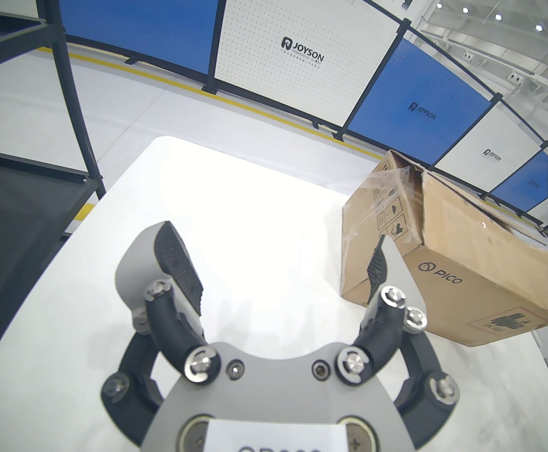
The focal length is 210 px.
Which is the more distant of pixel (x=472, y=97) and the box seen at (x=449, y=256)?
pixel (x=472, y=97)
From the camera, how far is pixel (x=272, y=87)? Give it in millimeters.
~1949 millimetres
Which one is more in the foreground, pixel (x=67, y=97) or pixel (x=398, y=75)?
pixel (x=67, y=97)
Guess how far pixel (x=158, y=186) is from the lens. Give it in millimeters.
~341 millimetres
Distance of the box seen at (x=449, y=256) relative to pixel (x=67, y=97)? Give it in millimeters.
~692 millimetres
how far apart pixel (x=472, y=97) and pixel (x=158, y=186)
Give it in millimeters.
~3148 millimetres
